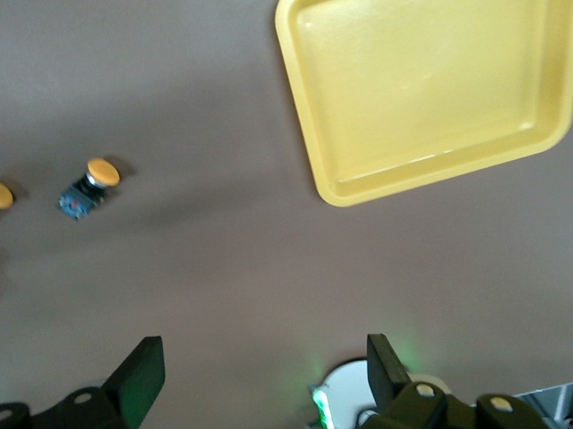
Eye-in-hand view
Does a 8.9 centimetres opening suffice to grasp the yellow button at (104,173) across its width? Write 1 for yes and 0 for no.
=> 1
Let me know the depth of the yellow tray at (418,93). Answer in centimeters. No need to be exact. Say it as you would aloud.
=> Forty-three centimetres
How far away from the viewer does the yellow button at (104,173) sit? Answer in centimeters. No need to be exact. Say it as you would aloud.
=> Forty-two centimetres
